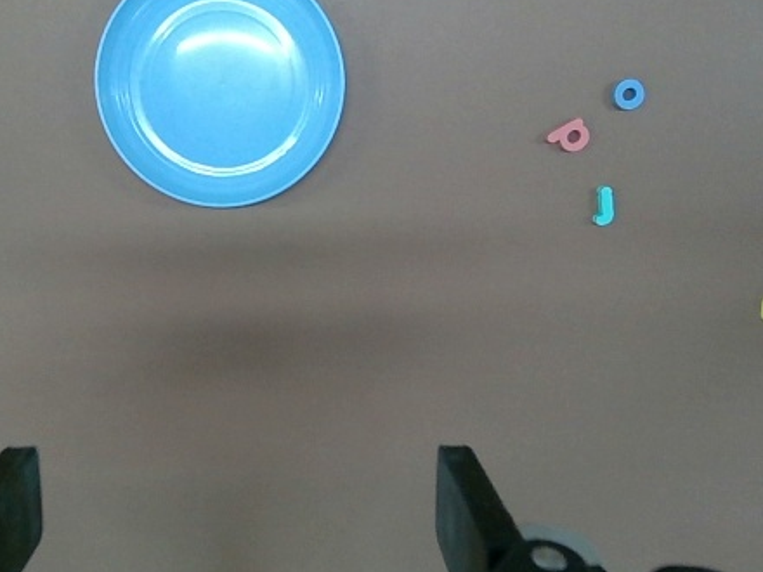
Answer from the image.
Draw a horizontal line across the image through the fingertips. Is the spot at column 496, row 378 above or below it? Above.
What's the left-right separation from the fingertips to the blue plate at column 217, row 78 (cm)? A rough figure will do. 4 centimeters left.
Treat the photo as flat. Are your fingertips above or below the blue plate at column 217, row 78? Below.
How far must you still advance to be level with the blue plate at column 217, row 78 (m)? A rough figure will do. 0.40 meters.
